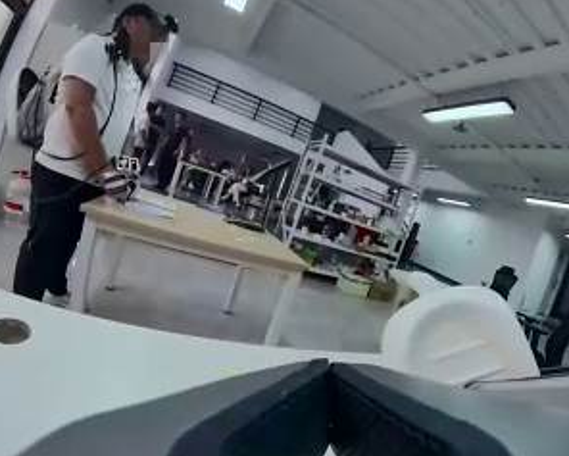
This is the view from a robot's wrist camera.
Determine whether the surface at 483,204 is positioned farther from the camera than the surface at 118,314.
Yes.
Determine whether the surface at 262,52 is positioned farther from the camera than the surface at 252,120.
No.
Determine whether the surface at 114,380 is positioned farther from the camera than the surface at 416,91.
No.
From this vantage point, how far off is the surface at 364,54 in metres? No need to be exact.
2.9
